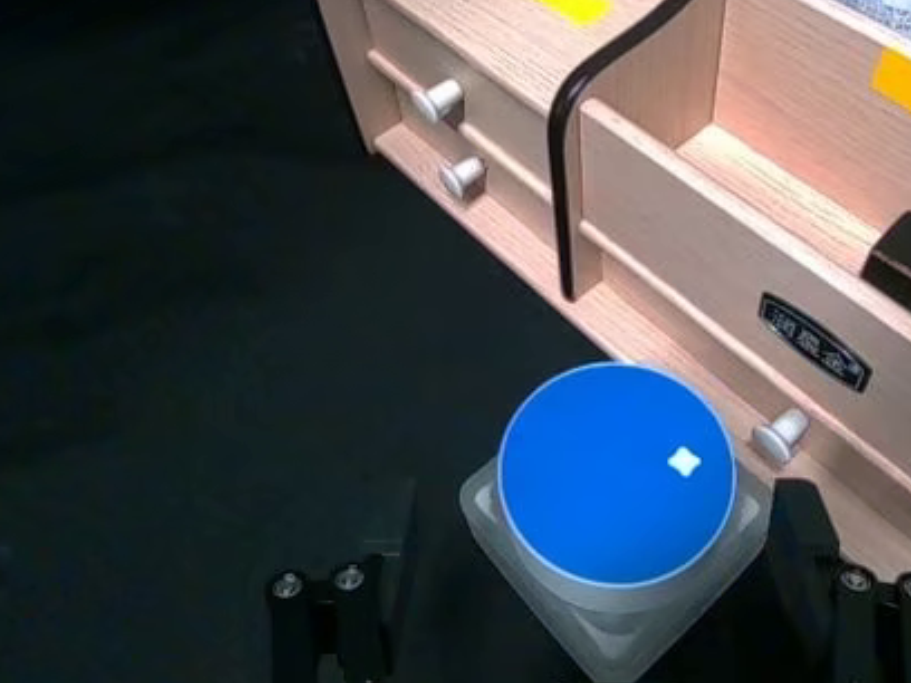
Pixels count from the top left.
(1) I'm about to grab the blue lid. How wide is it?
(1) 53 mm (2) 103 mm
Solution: (1)
